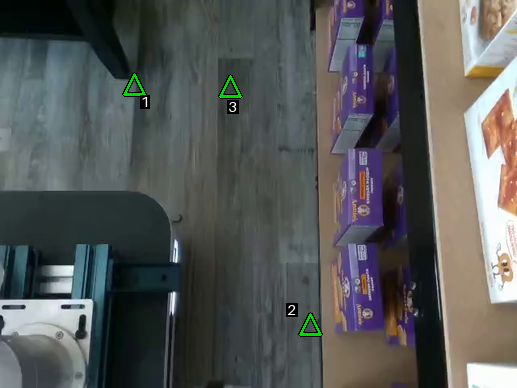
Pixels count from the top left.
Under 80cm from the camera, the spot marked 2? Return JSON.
{"result": false}
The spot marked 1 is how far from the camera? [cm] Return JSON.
{"result_cm": 114.3}
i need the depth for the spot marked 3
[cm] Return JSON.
{"result_cm": 113.8}
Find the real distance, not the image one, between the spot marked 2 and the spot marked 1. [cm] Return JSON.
{"result_cm": 67.6}
